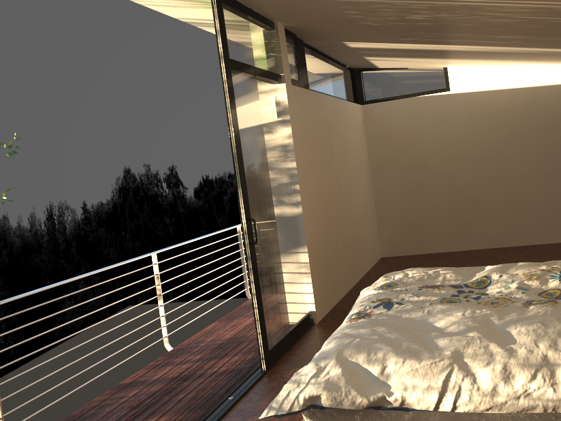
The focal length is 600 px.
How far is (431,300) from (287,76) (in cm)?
269

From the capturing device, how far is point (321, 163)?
556 centimetres

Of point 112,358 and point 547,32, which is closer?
point 547,32

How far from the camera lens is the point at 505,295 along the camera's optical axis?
272 centimetres

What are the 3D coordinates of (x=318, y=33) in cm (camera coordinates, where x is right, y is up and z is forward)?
(34, 157, 527)

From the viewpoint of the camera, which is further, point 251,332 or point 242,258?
point 242,258

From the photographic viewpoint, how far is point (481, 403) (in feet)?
6.44

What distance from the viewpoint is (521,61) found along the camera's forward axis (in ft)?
21.7

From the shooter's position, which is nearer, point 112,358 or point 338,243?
point 338,243

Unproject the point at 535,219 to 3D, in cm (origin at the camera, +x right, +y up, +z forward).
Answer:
(306, -11, 706)

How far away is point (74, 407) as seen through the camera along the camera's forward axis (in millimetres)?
25906

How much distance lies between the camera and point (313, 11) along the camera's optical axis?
173 inches

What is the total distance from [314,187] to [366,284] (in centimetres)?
147

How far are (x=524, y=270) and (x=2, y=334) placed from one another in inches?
109

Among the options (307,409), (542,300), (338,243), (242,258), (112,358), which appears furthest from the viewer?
(112,358)

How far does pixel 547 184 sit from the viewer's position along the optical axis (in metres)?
6.97

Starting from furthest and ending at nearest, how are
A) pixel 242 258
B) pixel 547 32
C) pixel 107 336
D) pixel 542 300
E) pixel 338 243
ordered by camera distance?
pixel 107 336 → pixel 242 258 → pixel 338 243 → pixel 547 32 → pixel 542 300

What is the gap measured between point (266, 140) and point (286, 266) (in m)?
0.95

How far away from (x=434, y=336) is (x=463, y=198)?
5365 millimetres

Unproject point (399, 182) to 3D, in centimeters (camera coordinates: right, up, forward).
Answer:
(152, 35, 756)

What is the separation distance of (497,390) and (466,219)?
5.63 meters

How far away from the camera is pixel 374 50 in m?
6.15

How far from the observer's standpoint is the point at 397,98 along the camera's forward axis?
7523mm
